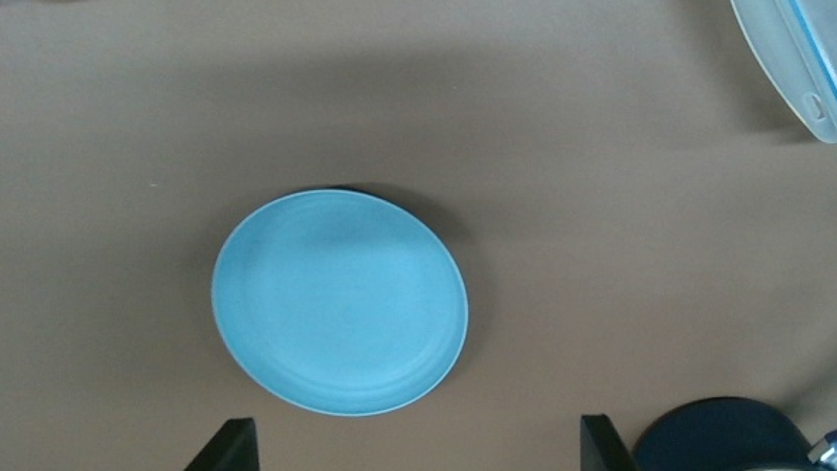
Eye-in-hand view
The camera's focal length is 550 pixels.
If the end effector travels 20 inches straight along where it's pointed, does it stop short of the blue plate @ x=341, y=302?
no

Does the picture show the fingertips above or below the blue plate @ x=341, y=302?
below

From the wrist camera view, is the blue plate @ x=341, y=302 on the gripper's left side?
yes

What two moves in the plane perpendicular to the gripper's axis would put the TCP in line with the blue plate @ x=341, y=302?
left by 3.2 inches; down by 1.5 inches

